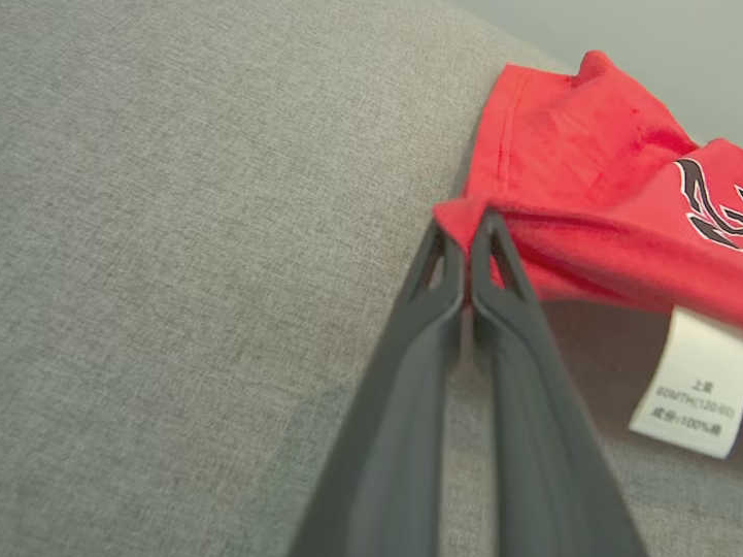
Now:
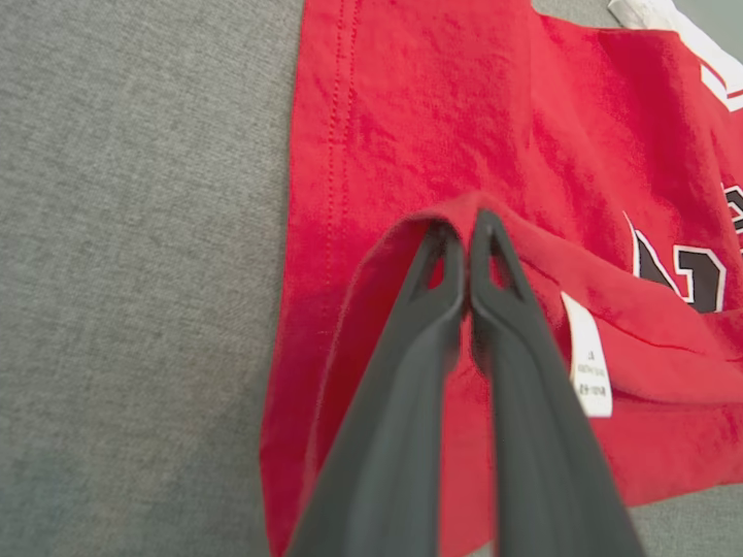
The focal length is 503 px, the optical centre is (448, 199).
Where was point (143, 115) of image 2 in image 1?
[374, 330]
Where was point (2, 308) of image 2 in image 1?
[285, 500]
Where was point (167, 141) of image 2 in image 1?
hidden
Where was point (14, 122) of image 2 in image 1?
[292, 343]
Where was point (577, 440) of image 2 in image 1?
on the gripper
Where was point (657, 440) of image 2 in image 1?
out of view
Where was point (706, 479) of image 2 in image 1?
out of view
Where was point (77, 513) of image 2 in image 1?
out of view
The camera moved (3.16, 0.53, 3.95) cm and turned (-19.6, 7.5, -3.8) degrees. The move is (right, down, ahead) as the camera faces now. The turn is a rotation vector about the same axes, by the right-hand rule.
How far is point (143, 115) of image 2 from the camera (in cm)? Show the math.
Same point in image 1: (374, 330)
Lens distortion: small
Corrected for the turn = (374, 330) rotated by (19.6, -7.5, 3.8) degrees = (305, 149)
Shift in x = 305 - 143 = 162 px
Pixels from centre = 305 - 448 = -143 px
Depth = (focal length * move right - pixels from centre * move ahead) / shift = (503 * 3.16 - (-143) * 3.95) / 162 = (1589.48 - (-564.85)) / 162 = 2154.33 / 162 = 13.3 cm
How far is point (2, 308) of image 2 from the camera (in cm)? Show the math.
Same point in image 1: (285, 500)
Lens distortion: too large to triangulate
Depth: about 10.7 cm
